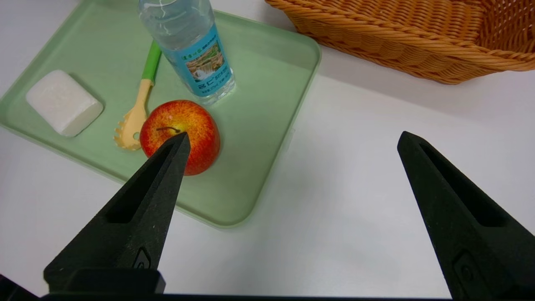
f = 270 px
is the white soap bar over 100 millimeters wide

Nope.

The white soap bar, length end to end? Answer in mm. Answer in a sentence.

The overall length of the white soap bar works out to 86 millimeters.

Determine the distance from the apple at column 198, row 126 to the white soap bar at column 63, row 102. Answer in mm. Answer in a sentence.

From the apple to the white soap bar it is 202 millimeters.

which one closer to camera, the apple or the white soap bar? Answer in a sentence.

For the apple versus the white soap bar, closer to the camera is the apple.

